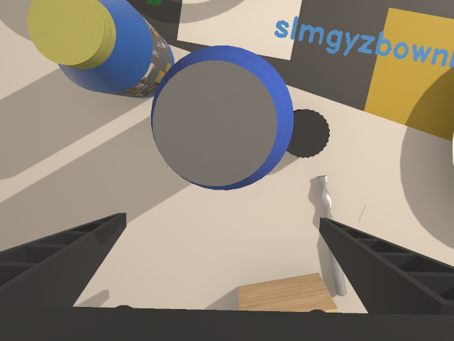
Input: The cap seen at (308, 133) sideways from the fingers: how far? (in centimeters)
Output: Right by 5.5 cm.
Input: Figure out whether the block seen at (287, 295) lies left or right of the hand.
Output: Right.
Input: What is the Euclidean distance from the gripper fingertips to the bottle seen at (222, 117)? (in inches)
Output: 2.9 in.
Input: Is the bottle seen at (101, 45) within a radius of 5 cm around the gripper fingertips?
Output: No.
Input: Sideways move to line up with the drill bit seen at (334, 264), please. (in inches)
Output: Right by 3.2 in.
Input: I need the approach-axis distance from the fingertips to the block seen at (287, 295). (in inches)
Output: 3.0 in.
